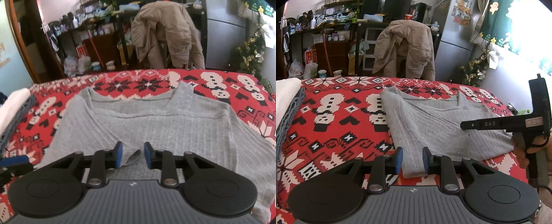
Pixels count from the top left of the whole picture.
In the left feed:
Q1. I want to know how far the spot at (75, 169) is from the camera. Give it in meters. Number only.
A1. 0.066

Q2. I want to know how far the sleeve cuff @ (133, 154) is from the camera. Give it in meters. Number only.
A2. 0.169

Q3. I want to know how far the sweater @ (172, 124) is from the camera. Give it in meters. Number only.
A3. 0.198

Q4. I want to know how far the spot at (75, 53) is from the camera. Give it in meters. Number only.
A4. 2.016

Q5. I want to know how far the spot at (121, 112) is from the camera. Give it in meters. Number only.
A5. 0.235

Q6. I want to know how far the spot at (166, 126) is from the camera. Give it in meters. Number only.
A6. 0.198

